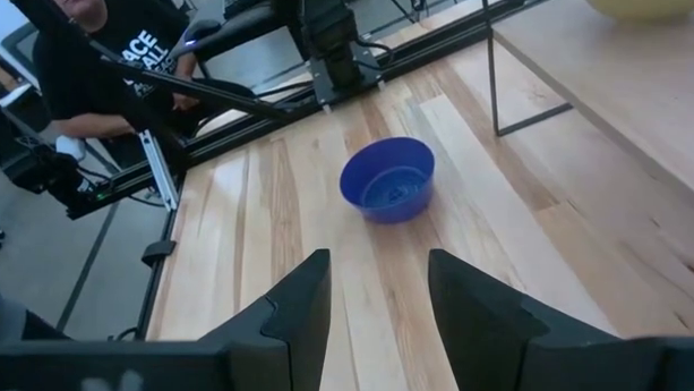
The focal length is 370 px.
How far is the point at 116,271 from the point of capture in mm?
1991

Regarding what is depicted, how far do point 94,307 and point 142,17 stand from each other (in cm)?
144.1

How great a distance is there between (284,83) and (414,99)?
1.092ft

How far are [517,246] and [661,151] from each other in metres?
0.17

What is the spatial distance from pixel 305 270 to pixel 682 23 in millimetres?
354

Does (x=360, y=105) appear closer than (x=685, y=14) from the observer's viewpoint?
No

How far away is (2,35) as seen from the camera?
154.0 cm

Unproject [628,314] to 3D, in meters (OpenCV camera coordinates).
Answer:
(0.226, 0.095, 0.293)

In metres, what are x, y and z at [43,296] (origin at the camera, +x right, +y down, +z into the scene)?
(-1.762, 0.585, 2.099)

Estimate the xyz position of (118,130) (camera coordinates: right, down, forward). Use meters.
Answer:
(-0.827, -0.234, 1.318)

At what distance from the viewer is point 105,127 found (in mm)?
1297

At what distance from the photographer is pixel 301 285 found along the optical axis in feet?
0.27

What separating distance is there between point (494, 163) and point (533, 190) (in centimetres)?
6.3

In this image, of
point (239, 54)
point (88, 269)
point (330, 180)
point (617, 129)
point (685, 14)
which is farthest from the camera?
point (239, 54)

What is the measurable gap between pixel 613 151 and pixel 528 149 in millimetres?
84

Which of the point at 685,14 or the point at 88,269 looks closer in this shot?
the point at 685,14

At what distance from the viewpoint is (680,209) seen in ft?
1.09

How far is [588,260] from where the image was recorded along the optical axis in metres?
0.33

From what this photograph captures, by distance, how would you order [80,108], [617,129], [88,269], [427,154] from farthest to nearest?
1. [88,269]
2. [80,108]
3. [427,154]
4. [617,129]

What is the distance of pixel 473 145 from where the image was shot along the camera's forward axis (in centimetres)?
48.3

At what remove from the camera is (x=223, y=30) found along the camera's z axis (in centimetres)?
107.5

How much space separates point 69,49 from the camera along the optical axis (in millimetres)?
547

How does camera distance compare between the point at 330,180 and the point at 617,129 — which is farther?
the point at 330,180
